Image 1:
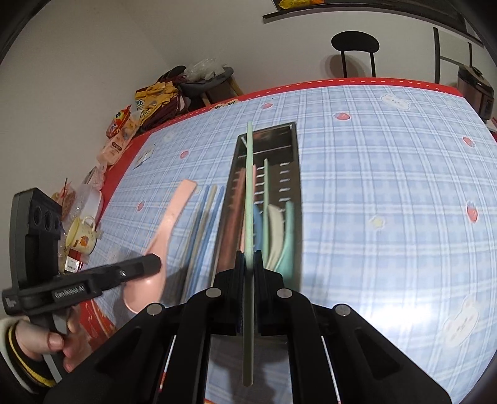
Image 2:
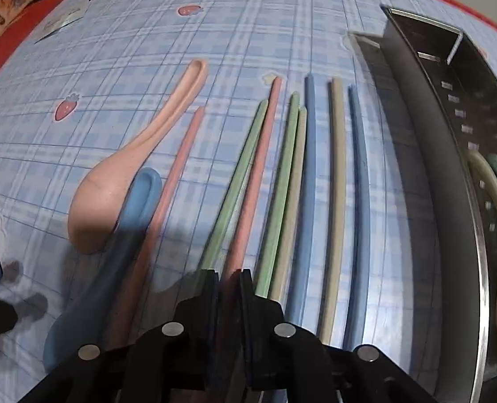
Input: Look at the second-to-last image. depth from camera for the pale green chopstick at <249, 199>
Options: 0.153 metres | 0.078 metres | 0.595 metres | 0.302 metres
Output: 0.153 metres
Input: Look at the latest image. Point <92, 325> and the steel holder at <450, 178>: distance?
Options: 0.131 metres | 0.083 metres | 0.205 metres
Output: 0.205 metres
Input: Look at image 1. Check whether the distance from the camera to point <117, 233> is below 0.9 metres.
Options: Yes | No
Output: Yes
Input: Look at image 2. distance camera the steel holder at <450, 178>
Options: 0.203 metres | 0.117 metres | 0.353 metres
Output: 0.117 metres
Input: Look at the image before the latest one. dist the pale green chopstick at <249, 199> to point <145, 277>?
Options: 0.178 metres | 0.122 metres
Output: 0.122 metres
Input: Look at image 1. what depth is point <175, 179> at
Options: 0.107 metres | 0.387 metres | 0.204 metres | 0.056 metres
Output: 0.387 metres
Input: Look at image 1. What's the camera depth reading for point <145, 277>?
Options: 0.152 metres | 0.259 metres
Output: 0.152 metres
